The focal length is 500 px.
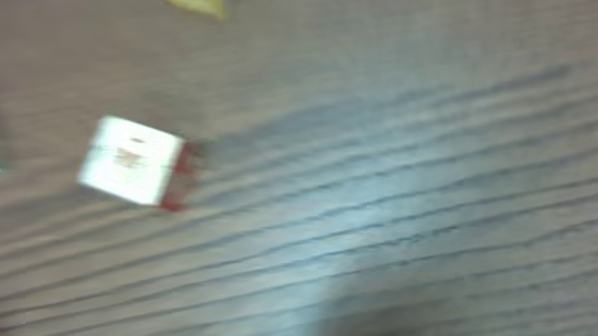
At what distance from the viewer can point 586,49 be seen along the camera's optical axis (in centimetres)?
21.2

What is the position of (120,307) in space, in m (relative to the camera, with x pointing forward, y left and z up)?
(0.217, 0.079, -0.062)

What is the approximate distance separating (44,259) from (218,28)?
134 mm

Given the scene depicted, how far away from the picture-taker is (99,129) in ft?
0.77

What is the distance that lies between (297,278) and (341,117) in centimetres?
7.3

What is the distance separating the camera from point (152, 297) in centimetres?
21.6

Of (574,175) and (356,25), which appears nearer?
(574,175)

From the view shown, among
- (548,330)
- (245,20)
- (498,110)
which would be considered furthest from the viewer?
(245,20)

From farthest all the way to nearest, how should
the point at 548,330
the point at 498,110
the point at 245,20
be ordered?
1. the point at 245,20
2. the point at 498,110
3. the point at 548,330

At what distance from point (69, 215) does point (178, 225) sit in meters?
0.05

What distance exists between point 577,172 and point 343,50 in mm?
113

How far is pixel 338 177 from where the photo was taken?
0.21 m

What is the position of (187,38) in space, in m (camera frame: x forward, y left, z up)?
(0.239, 0.052, 0.060)

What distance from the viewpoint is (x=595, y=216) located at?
0.20m

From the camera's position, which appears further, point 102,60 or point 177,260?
point 102,60

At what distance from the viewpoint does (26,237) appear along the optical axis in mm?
230

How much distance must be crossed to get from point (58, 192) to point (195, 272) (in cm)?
7.7

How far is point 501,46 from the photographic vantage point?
21.7 cm

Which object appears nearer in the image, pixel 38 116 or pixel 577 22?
pixel 577 22

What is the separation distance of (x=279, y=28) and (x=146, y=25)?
64 mm

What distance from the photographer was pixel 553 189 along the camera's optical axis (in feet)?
0.66

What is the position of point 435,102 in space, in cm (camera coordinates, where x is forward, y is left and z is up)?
(21.6, -6.0, 2.8)

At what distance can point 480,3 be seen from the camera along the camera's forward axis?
0.22 metres
